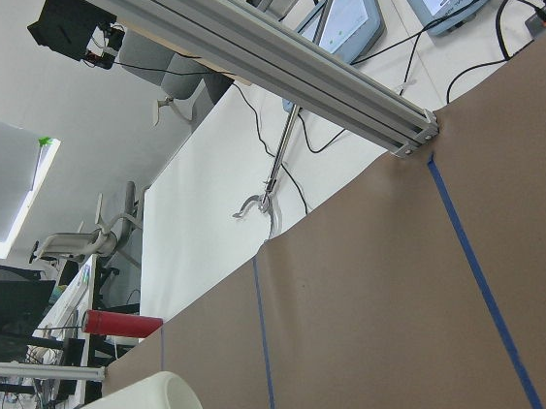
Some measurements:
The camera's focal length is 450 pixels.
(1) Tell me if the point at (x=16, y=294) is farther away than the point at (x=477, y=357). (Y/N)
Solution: Y
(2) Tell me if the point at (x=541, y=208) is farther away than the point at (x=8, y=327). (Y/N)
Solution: N
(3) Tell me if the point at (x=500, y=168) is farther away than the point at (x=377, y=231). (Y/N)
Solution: N
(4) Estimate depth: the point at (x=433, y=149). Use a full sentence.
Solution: From the viewpoint of this photo, the point at (x=433, y=149) is 58.9 cm away.
